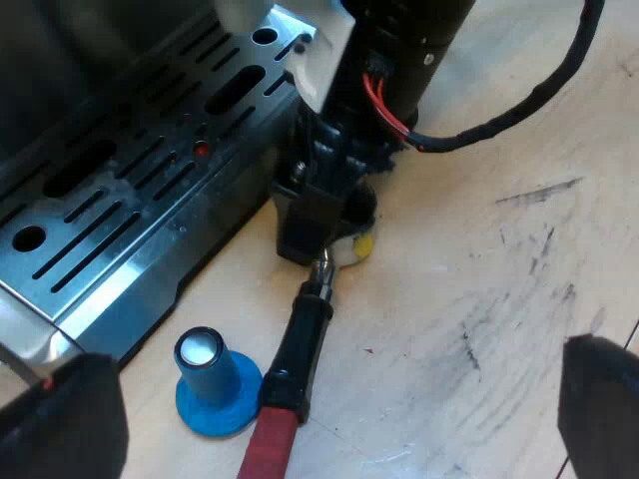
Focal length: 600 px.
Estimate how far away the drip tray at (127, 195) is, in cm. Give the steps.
Actual size ≈ 13.4 cm
Edges: (68, 118), (219, 247)
Apparent size = √((219 − 68)² + (247 − 118)²) = 199 px
Distance from the camera = focal length × actual size / apparent size = 600 × 13.4 / 199 = 40.4 cm
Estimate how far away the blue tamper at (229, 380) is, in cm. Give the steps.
Actual size ≈ 4.7 cm
Edges: (178, 382), (261, 379)
Apparent size = √((261 − 178)² + (382 − 379)²) = 83 px
Distance from the camera = focal length × actual size / apparent size = 600 × 4.7 / 83 = 34.0 cm
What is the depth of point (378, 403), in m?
0.351
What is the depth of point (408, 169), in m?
0.451
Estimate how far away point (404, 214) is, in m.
0.427
